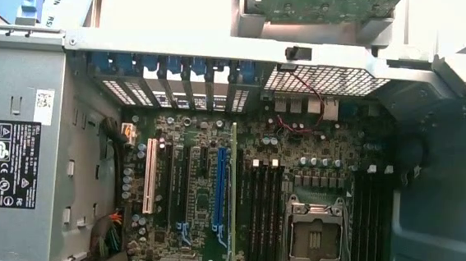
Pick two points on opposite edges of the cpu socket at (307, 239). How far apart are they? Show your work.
Real size ≈ 7.3 cm
Edge pixels: (285, 238), (345, 241)
Size in the image = √((345 - 285)² + (241 - 238)²) = 60 px
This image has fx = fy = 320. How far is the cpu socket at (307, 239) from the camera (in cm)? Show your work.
Distance from the camera = focal length · real size / size in the image = 320 · 7.3 / 60 = 38.9 cm
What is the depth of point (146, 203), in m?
0.370
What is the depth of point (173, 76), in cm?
28.1
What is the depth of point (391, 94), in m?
0.319
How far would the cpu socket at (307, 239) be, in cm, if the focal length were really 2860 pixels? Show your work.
Distance from the camera = focal length · real size / size in the image = 2860 · 7.3 / 60 = 348.0 cm
